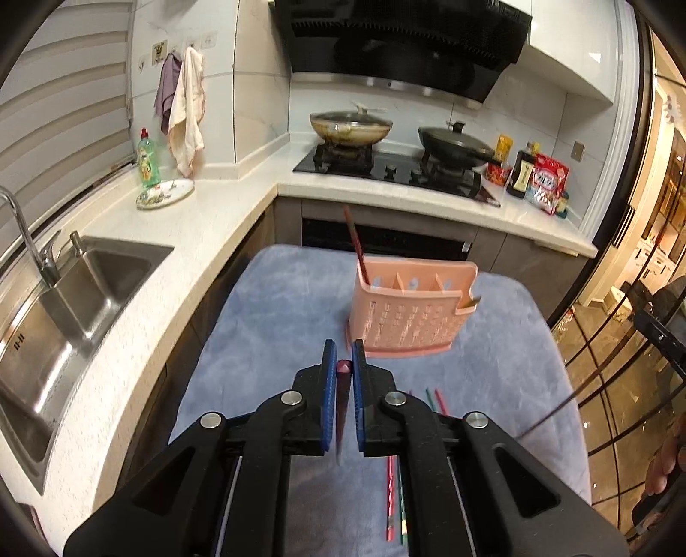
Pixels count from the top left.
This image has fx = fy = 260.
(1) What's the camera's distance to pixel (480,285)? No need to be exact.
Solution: 57cm
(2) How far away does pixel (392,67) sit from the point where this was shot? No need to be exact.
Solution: 84cm
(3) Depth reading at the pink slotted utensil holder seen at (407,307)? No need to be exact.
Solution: 34cm
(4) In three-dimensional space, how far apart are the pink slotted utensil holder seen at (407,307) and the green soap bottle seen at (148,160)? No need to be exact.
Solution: 96cm
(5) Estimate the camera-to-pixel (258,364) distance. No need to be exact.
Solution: 37cm
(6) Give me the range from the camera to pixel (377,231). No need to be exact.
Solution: 86cm
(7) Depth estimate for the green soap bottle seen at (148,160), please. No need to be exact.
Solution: 67cm
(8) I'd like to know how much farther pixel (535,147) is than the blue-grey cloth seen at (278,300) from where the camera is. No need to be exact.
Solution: 40cm
